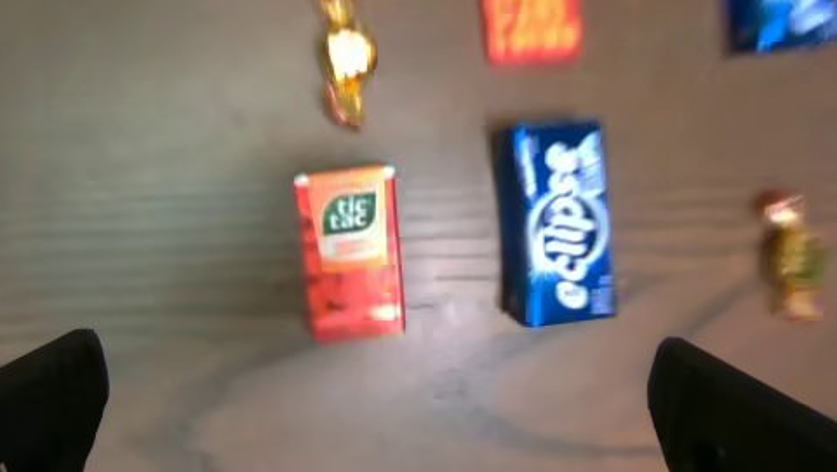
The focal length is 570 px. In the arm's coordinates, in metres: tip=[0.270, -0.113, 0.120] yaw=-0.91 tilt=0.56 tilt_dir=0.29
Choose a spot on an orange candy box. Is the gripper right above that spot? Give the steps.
Orange candy box: pixel (348, 251)
Spot straight below the gripper: (315, 273)
Error right in the picture ≈ 0.013 m
Error up in the picture ≈ 0.008 m
Picture right, in the arm's axes = (cos(yaw), sin(yaw)) = (cos(-0.91), sin(-0.91)) = (0.614, -0.790)
Picture up, in the arm's axes = (-sin(yaw), cos(yaw)) = (0.790, 0.614)
Move = error right * picture right + error up * picture up = 0.013 * (0.614, -0.790) + 0.008 * (0.790, 0.614) = (0.014, -0.005) m
Target = tip + move = (0.270, -0.113) + (0.014, -0.005) = (0.284, -0.118) m
Distance to move = sqrt(0.014^2 + (-0.005)^2) = 0.015 m
Lined up (within 0.02 m)? 0.015 < 0.02, so yes
